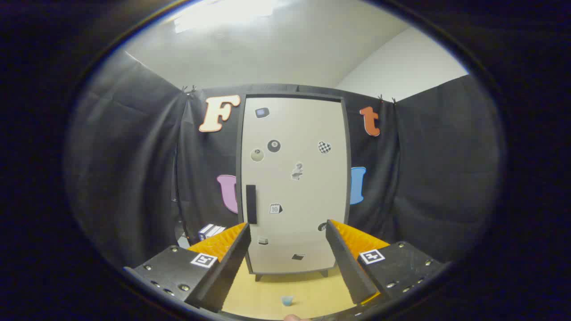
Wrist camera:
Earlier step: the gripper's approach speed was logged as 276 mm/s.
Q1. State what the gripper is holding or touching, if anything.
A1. The gripper doesn't appear to be holding anything.

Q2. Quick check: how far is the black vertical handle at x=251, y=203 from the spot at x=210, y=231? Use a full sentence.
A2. The spot at x=210, y=231 lies at a distance from the black vertical handle at x=251, y=203 of about 424 mm.

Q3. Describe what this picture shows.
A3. A wide-angle view past two gripper fingers shows a tall off-white cabinet-like panel with a dark frame and stickers, flanked by dark curtains with colorful letters on them.

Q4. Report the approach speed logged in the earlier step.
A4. The logged approach speed was 276 mm/s.

